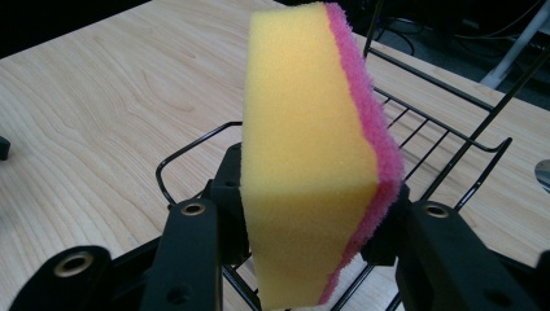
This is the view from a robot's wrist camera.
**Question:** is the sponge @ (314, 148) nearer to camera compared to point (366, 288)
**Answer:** Yes.

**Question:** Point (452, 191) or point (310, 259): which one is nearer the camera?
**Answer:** Point (310, 259).

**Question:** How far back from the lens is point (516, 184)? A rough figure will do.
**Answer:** About 23 cm.

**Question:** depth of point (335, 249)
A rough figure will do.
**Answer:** About 6 cm.

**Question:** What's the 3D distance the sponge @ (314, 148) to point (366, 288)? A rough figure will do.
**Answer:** About 17 cm.

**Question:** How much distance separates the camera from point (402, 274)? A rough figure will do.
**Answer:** About 7 cm.

